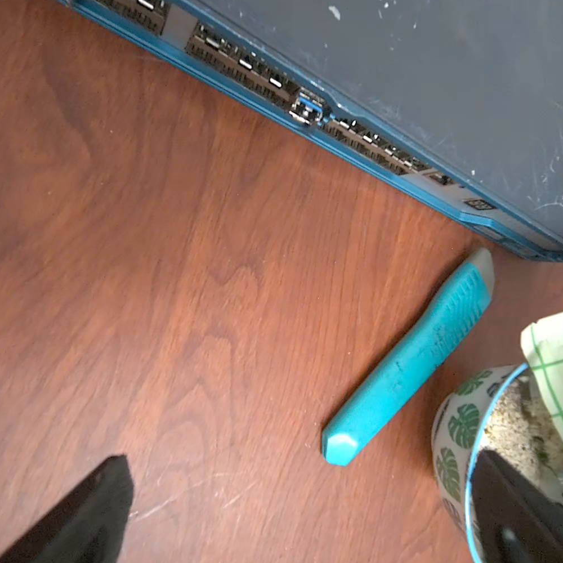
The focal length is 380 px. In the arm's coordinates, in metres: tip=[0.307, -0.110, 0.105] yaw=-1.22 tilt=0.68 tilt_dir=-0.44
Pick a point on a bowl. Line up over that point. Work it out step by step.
Bowl: pixel (453, 428)
Where the gripper would land: (207, 365)
Gap right in the picture ≈ 0.128 m
Gap up in the picture ≈ -0.045 m
Picture right, in the arm's axes = (cos(yaw), sin(yaw)) = (cos(-1.22), sin(-1.22)) = (0.344, -0.939)
Picture up, in the arm's axes = (-sin(yaw), cos(yaw)) = (0.939, 0.344)
Move = gap right × picture right + gap up × picture up = 0.128 × (0.344, -0.939) + (-0.045) × (0.939, 0.344) = (0.002, -0.136) m
Goal = tip + move = (0.307, -0.110) + (0.002, -0.136) = (0.309, -0.246) m
Length of the move = √(0.002² + (-0.136)²) = 0.136 m
Lined up before moving (within 0.02 m)? 0.136 ≥ 0.02, so no
